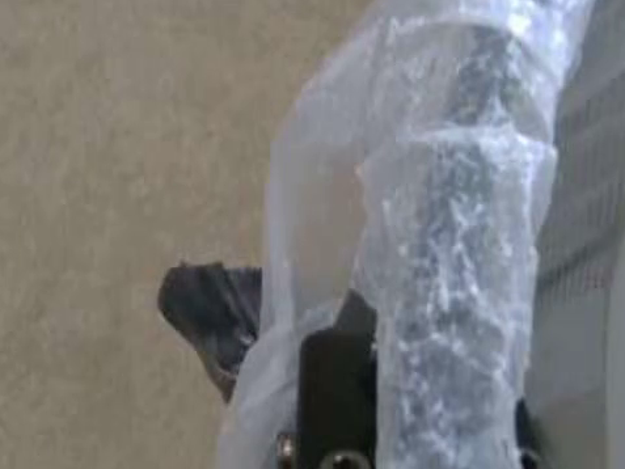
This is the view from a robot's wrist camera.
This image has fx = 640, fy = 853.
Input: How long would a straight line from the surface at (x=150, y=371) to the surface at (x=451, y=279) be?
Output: roughly 44.8 cm
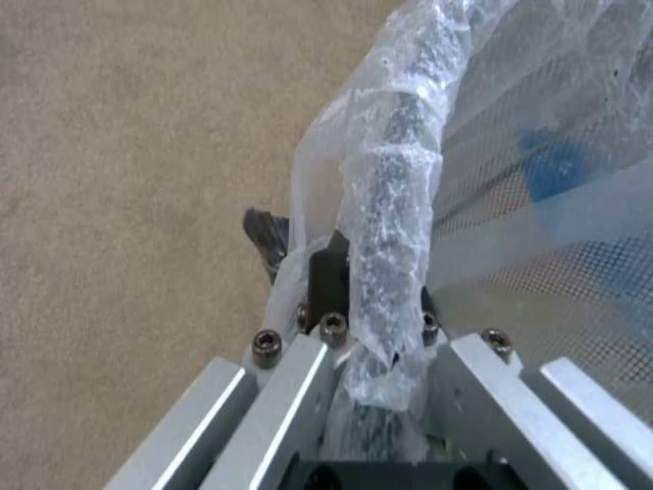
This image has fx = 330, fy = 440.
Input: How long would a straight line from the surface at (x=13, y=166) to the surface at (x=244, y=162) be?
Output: roughly 29.9 cm
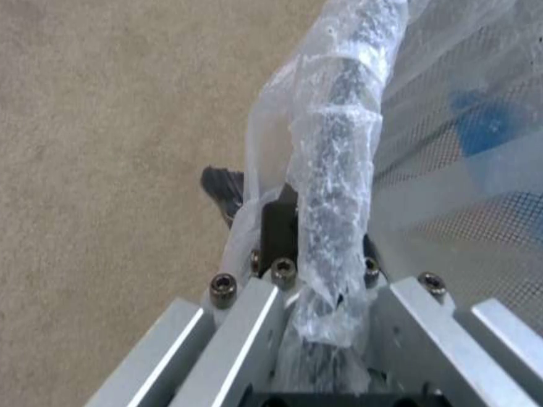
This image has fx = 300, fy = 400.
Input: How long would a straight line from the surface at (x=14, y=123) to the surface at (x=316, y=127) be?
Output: roughly 51.5 cm
